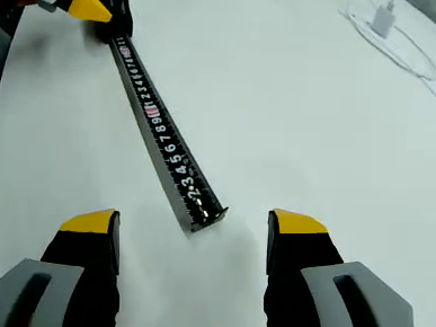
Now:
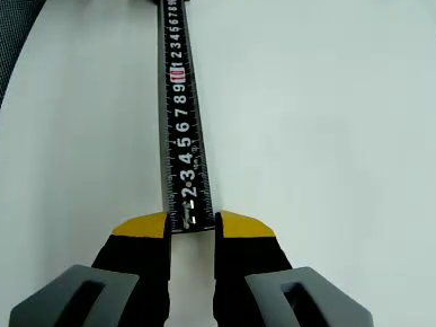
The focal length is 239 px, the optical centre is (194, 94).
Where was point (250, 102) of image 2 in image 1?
[199, 95]
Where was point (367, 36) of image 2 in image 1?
[276, 33]
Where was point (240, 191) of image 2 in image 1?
[213, 153]
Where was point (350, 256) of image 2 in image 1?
[320, 177]
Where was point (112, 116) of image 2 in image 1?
[97, 130]
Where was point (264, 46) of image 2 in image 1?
[197, 58]
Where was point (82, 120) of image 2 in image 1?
[73, 139]
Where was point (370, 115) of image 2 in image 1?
[292, 83]
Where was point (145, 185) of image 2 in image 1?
[141, 170]
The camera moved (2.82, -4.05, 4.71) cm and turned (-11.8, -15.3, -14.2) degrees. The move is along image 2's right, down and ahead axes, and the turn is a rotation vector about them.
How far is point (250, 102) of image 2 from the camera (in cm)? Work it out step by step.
Match in image 1: (199, 95)
Lens distortion: small
Without the rotation = (199, 95) rotated by (11.8, 15.3, 14.2) degrees = (271, 54)
Shift in y = 54 - 102 = -48 px
Pixels from centre = 54 - 94 = -40 px
Depth = (focal length * move down - pixels from centre * move ahead) / shift = (239 * (-4.05) - (-40) * 4.71) / (-48) = (-967.95 - (-188.4)) / (-48) = -779.55 / (-48) = 16.2 cm
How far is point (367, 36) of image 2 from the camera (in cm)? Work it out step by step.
Match in image 1: (276, 33)
Lens distortion: too large to triangulate
Depth by eye ~ 19.9 cm
